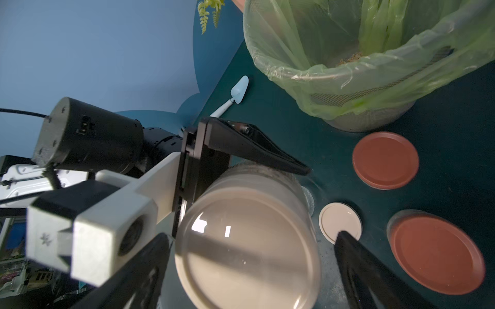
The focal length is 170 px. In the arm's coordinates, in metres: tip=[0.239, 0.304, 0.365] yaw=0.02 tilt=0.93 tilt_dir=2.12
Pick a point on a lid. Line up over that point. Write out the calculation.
Lid: pixel (385, 159)
Where the gripper would land: (252, 242)
Gap right in the picture: about 0.088 m
Gap up in the picture: about 0.081 m
Picture right, in the arm's axes = (cos(yaw), sin(yaw)) = (cos(0.02), sin(0.02)) = (1.000, 0.020)
Picture up, in the arm's axes = (-sin(yaw), cos(yaw)) = (-0.020, 1.000)
Move = gap right * picture right + gap up * picture up = 0.088 * (1.000, 0.020) + 0.081 * (-0.020, 1.000) = (0.086, 0.083) m
New position = tip + move = (0.239, 0.304) + (0.086, 0.083) = (0.325, 0.387) m
Distance to move = sqrt(0.086^2 + 0.083^2) = 0.120 m
Already lined up (within 0.02 m)? 0.120 >= 0.02, so no
